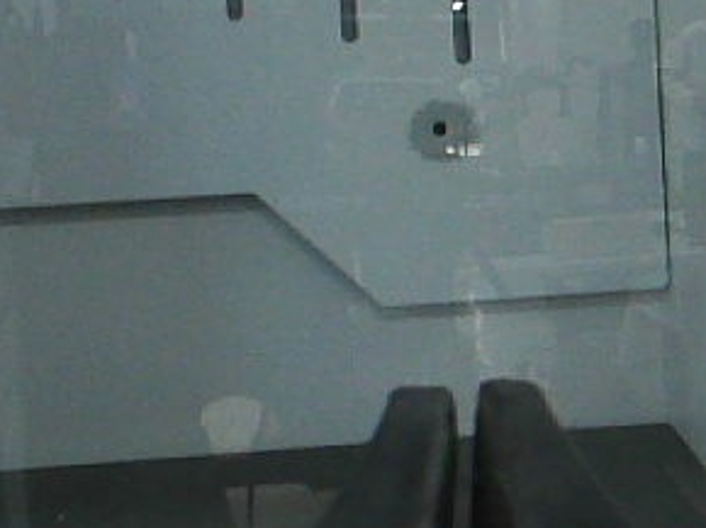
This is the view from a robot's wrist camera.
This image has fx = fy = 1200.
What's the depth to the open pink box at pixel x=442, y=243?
This image doesn't seem to have an open pink box in it.
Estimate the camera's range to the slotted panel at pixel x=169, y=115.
~925 millimetres
